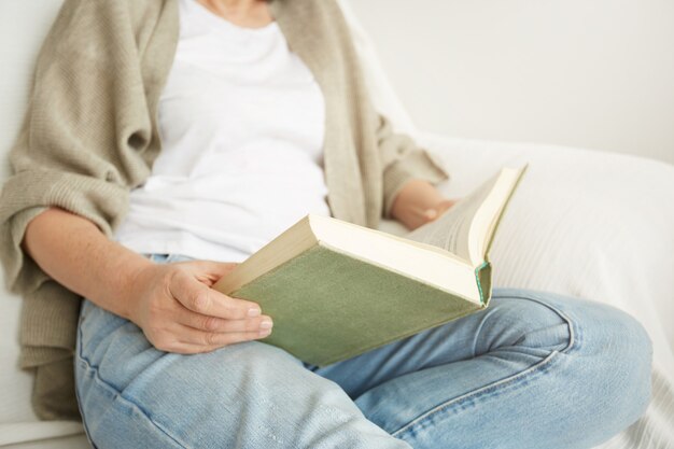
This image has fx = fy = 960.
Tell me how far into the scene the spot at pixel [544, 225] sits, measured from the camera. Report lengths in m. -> Approx. 1.252 meters
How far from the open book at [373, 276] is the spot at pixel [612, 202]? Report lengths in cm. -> Approx. 50.9 centimeters
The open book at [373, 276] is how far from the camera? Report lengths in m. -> Approx. 0.864 meters
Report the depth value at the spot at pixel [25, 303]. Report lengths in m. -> Approx. 1.171 meters
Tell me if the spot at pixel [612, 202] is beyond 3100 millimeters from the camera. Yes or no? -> No
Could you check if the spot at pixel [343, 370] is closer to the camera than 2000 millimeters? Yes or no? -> Yes
